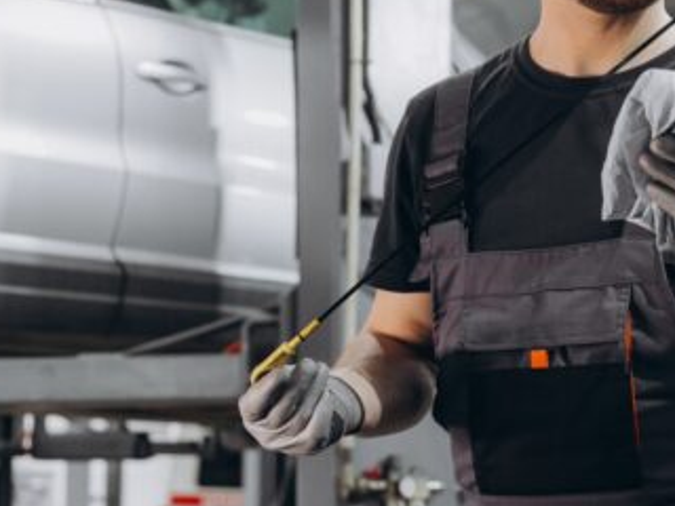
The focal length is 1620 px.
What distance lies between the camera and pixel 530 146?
1.61 m

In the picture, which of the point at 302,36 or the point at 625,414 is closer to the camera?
the point at 625,414

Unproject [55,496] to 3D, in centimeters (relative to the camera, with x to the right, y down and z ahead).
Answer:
(-207, 179, 1183)

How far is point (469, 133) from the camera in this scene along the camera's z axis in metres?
1.66

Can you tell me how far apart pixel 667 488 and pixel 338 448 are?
1617 mm

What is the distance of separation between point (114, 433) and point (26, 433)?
78 centimetres

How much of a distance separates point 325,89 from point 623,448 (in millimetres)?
1841

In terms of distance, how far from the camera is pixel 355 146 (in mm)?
3143

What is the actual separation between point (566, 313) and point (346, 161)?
5.59 feet

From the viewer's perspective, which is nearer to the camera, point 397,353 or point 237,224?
point 397,353

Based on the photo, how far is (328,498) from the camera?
3.10 m

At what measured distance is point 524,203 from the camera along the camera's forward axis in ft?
5.20

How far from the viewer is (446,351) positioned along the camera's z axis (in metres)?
1.60

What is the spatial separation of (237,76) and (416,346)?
7.30 ft

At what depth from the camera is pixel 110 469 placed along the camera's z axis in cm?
1194

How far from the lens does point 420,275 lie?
1688mm

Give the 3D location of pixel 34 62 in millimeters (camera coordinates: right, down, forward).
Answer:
(-665, -419, 3545)

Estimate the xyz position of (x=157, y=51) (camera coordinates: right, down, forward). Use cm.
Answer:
(-42, -47, 374)

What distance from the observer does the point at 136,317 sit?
369 centimetres

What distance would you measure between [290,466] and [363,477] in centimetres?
53

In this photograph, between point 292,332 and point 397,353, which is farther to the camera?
point 292,332
